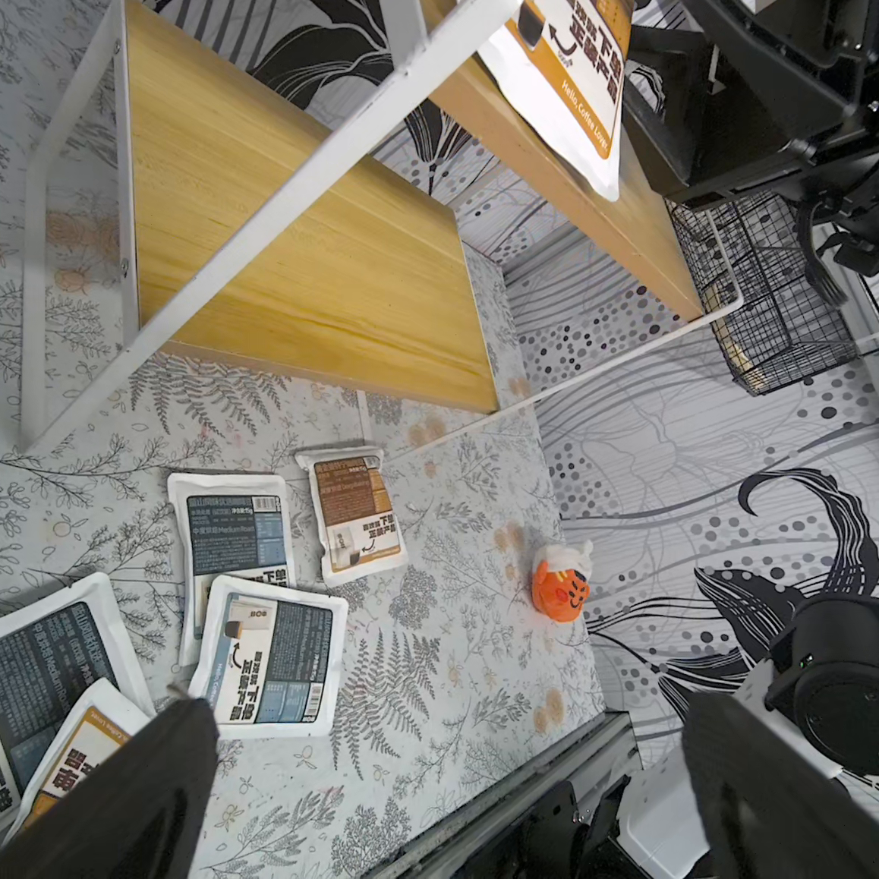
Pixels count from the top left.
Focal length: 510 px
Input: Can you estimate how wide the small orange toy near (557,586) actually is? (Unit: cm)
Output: ~7.4cm
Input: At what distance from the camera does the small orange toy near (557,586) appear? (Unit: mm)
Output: ~659mm
